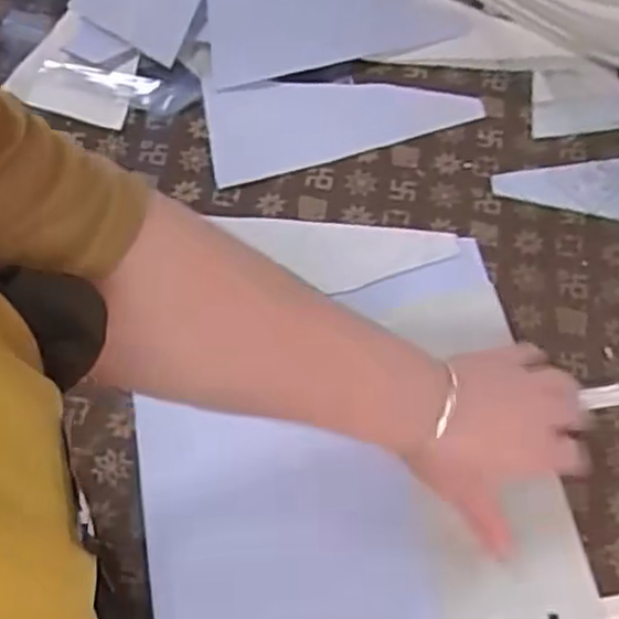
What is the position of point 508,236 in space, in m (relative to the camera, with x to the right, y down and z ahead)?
(0.154, -0.057, 0.616)

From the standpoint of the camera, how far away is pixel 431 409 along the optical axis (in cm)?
42.7

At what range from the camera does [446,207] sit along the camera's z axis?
0.626m

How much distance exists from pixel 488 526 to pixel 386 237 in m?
0.224

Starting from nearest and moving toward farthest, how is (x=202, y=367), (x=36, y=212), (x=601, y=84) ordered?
1. (x=36, y=212)
2. (x=202, y=367)
3. (x=601, y=84)

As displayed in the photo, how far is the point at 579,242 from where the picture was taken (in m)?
0.615

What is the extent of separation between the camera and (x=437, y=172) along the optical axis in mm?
637

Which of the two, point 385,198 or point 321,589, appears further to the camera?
point 385,198

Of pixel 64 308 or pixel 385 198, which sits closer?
pixel 64 308

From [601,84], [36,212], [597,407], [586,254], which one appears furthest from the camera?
[601,84]

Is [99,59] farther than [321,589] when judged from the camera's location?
Yes

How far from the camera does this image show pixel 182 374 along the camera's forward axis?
38.0 cm

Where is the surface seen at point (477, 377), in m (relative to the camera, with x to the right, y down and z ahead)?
(0.101, 0.042, 0.476)

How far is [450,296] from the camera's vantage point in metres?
0.580

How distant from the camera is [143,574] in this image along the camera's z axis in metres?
0.474

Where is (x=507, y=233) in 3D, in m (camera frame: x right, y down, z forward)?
(0.154, -0.059, 0.618)

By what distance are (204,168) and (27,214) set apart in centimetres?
37.2

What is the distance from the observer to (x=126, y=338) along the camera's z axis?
35.4 cm

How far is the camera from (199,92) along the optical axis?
64.8cm

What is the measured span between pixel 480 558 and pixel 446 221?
257 millimetres

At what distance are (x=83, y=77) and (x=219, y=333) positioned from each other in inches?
14.25

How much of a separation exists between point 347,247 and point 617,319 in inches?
8.08

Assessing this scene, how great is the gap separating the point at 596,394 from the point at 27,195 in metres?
0.421
